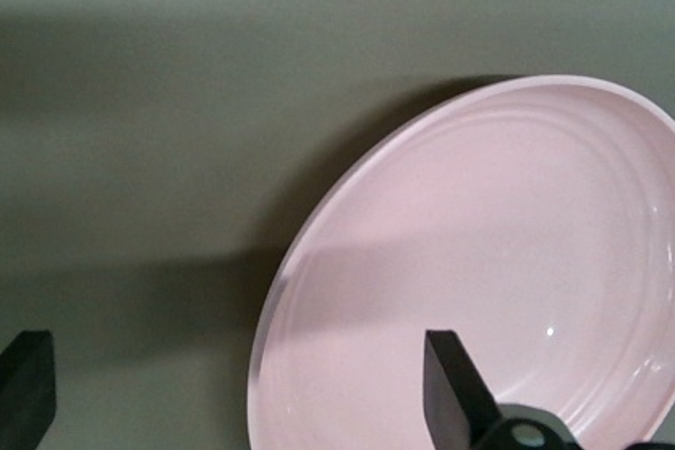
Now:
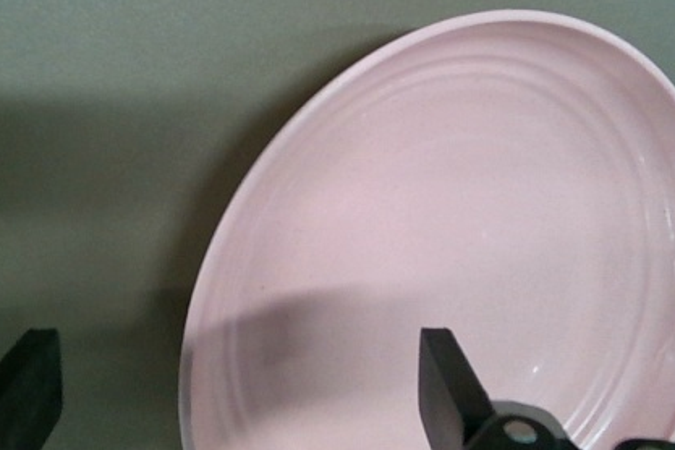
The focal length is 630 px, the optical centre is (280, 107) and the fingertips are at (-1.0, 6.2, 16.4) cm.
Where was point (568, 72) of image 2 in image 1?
[593, 116]
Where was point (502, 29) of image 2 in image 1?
[538, 89]
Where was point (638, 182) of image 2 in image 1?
[645, 207]
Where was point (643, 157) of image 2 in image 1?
[651, 187]
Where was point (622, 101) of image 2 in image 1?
[637, 141]
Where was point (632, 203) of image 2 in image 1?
[638, 225]
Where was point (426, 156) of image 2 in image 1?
[458, 188]
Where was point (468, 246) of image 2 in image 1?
[489, 262]
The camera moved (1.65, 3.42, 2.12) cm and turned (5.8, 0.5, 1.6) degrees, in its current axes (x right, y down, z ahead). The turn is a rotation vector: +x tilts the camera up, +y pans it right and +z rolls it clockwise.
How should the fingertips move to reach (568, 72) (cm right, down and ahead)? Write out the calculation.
Same point in image 1: (593, 116)
Lens distortion: small
Without the rotation = (593, 116) rotated by (-5.8, -0.5, -1.6) degrees = (589, 171)
Parallax in y = 171 - 72 = 99 px
Pixels from centre = 171 - 107 = 64 px
Depth = (focal length × move down - pixels from centre × move ahead) / parallax = (630 × 3.42 - 64 × 2.12) / 99 = (2154.6 - 135.68) / 99 = 2018.92 / 99 = 20.4 cm
Right of the camera = (x - centre x) × depth / focal length = (568 - 280) × 20.4 / 630 = 9.3 cm
Down from the camera = (y - centre y) × depth / focal length = (72 - 107) × 20.4 / 630 = -1.1 cm
Offset = (right, down, depth) - fingertips = (9.3, -1.1, 20.4) - (-1.0, 6.2, 16.4) = (10.3, -7.3, 4.0) cm
If I closed now, would that point be between the fingertips? no
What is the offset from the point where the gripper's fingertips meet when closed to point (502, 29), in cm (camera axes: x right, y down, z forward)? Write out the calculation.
Same point in image 1: (538, 89)
Lens distortion: small
Without the rotation = (538, 89) rotated by (-5.8, -0.5, -1.6) degrees = (532, 146)
Parallax in y = 146 - 29 = 117 px
Pixels from centre = 146 - 107 = 39 px
Depth = (focal length × move down - pixels from centre × move ahead) / parallax = (630 × 3.42 - 39 × 2.12) / 117 = (2154.6 - 82.68) / 117 = 2071.92 / 117 = 17.7 cm
Right of the camera = (x - centre x) × depth / focal length = (502 - 280) × 17.7 / 630 = 6.2 cm
Down from the camera = (y - centre y) × depth / focal length = (29 - 107) × 17.7 / 630 = -2.2 cm
Offset = (right, down, depth) - fingertips = (6.2, -2.2, 17.7) - (-1.0, 6.2, 16.4) = (7.2, -8.4, 1.3) cm
If I closed now, would that point be between the fingertips? no
